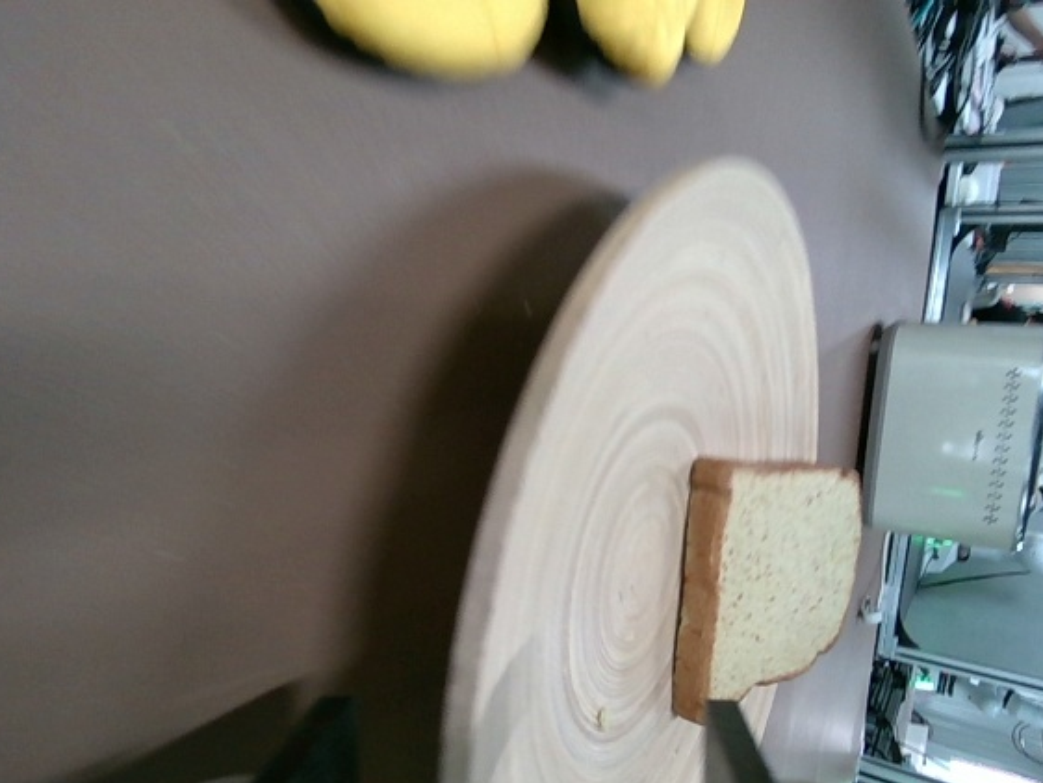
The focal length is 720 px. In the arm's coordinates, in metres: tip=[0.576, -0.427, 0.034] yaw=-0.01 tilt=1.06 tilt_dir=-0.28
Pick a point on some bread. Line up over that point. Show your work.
Bread: pixel (771, 548)
Going straight down, the gripper lands at: (490, 708)
Error right in the image ≈ 0.191 m
Error up in the image ≈ -0.037 m (measured parallel to the ground, though from here the point appears above the landing spot)
Image right, in the arm's axes = (cos(yaw), sin(yaw)) = (cos(-0.01), sin(-0.01)) = (1.000, -0.010)
Image up, in the arm's axes = (-sin(yaw), cos(yaw)) = (0.010, 1.000)
Move = error right * image right + error up * image up = 0.191 * (1.000, -0.010) + (-0.037) * (0.010, 1.000) = (0.191, -0.039) m
Goal = tip + move = (0.576, -0.427) + (0.191, -0.039) = (0.767, -0.466) m
Length of the move = sqrt(0.191^2 + (-0.039)^2) = 0.195 m
Lined up before the move (within 0.02 m)? 0.195 >= 0.02, so no
